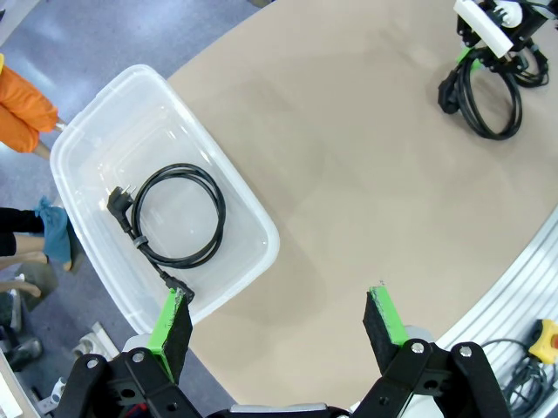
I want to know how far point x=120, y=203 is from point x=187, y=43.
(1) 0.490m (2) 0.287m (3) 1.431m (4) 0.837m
(3)

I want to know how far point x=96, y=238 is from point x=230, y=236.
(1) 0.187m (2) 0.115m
(1)

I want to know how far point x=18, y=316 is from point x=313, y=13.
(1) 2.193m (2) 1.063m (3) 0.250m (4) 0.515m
(1)

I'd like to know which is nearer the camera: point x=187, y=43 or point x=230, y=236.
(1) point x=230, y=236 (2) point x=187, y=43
(1)

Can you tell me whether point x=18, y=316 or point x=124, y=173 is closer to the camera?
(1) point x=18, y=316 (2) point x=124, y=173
(2)

